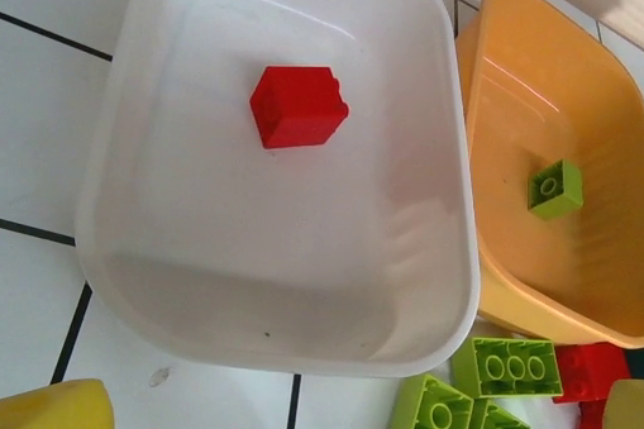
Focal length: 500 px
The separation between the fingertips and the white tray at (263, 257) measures 16.3 centimeters.
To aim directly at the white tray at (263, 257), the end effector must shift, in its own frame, down.
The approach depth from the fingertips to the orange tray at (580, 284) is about 22.7 centimeters.
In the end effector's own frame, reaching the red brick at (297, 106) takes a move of 2.9 centimeters to the left, 1.1 centimeters up and 18.6 centimeters forward.
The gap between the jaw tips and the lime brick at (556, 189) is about 30.1 centimeters.
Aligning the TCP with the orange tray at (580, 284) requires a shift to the right.
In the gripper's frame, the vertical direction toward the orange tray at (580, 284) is down.
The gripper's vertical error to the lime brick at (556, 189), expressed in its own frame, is 6.4 centimeters down.
